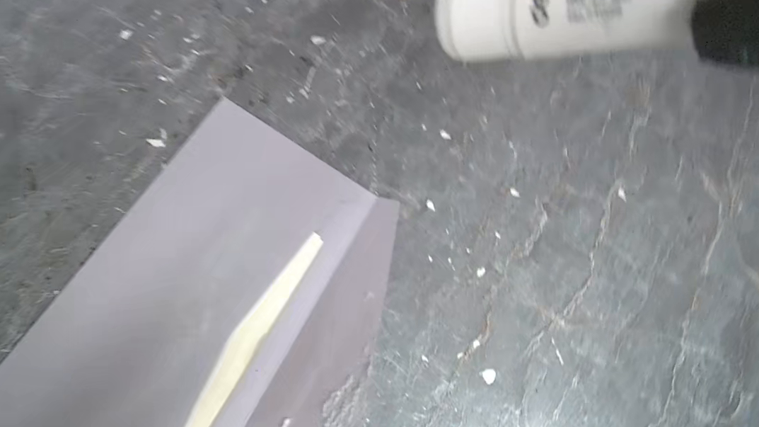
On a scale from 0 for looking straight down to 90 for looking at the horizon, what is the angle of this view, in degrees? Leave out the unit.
28

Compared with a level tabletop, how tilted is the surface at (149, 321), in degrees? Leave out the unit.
0

